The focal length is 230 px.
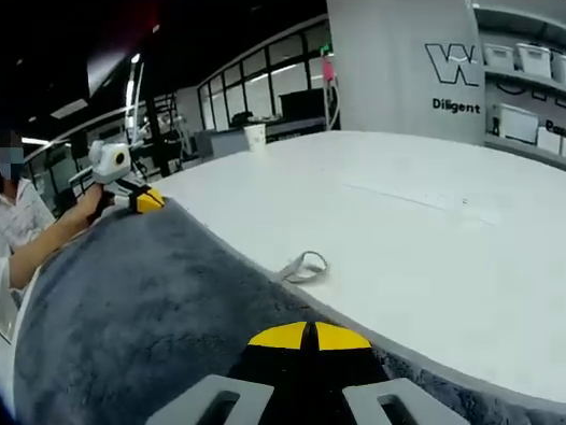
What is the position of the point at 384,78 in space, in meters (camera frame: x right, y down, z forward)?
(1.068, -1.494, 1.992)

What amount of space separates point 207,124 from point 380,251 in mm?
7358

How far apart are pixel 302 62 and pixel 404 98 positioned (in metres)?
2.210

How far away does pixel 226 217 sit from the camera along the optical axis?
286mm

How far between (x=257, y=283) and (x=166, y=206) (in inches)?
10.94

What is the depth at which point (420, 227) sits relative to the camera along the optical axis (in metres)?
0.195

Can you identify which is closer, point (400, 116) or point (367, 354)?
point (367, 354)

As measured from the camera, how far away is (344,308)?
0.130 metres

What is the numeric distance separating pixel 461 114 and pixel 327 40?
2445 mm

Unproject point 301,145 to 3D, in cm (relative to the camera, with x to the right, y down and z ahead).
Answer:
(5.9, -21.7, 71.6)

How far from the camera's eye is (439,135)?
1907 mm

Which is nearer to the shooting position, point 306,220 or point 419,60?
point 306,220

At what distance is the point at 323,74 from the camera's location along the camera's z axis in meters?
2.307

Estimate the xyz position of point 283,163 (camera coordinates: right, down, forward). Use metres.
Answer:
(0.000, -0.115, 0.522)

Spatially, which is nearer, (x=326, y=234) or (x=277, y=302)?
(x=277, y=302)

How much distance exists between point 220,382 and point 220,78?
6.739 metres

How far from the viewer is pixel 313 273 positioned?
16.4cm

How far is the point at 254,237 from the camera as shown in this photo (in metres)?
0.230

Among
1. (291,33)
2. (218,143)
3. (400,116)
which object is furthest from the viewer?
(291,33)

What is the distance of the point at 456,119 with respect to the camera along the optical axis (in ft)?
5.541

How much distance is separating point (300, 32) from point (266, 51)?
100.1 centimetres

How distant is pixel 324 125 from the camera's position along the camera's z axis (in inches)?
105.90

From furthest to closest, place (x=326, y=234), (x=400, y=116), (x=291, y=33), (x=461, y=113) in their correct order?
(x=291, y=33), (x=400, y=116), (x=461, y=113), (x=326, y=234)
